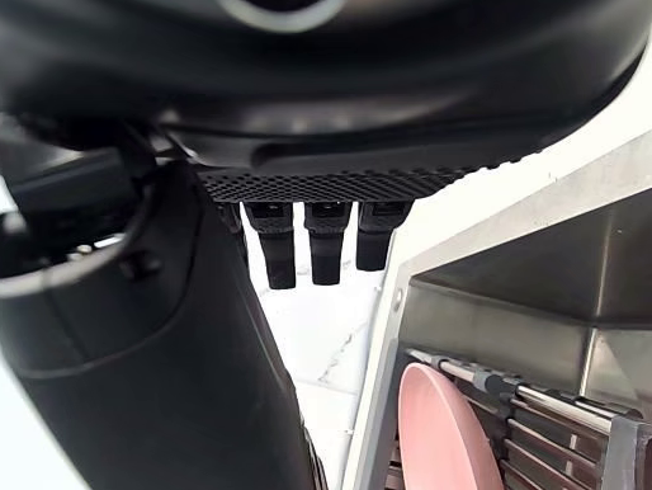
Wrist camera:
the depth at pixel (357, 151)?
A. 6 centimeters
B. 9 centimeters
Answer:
A. 6 centimeters
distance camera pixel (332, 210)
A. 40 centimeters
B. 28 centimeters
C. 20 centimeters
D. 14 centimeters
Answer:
D. 14 centimeters
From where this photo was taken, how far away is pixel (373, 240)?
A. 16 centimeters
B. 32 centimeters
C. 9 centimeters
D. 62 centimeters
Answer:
A. 16 centimeters
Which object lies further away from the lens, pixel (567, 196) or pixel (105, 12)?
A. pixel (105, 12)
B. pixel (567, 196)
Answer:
B. pixel (567, 196)
